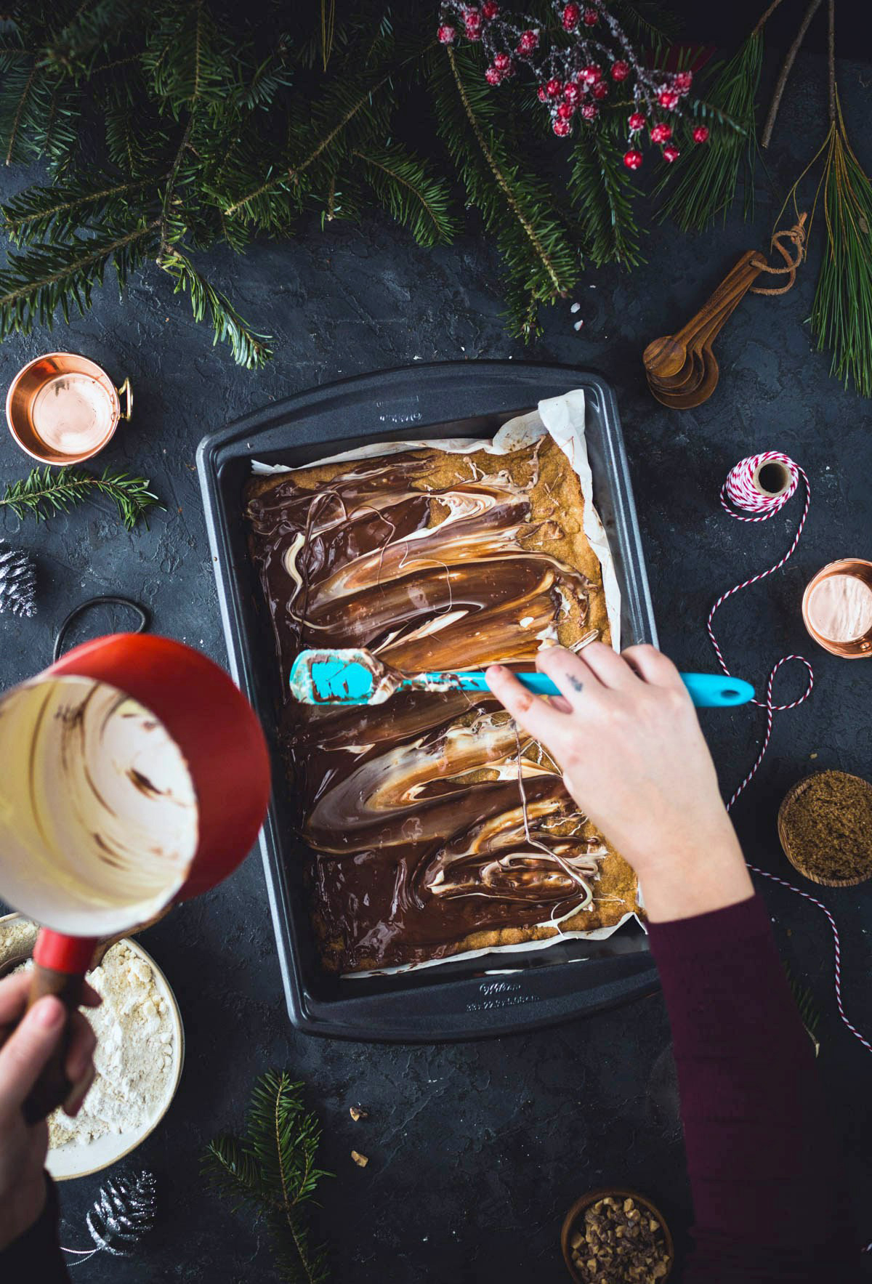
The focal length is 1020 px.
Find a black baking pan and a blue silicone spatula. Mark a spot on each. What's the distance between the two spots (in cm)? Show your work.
Black baking pan: at (259, 674), depth ≈ 60.0 cm
Blue silicone spatula: at (386, 681), depth ≈ 57.9 cm
Offset across the image ≈ 7.6 cm
Depth offset = 60.0 − 57.9 = 2.1 cm
Distance = √(offset across the image² + depth offset²) = √(7.6² + 2.1²) = 7.9 cm
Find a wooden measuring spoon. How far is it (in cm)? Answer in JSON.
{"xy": [699, 326], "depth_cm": 66.8}
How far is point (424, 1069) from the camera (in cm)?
67.5
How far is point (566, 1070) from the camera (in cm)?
68.0
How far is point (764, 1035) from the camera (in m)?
0.431
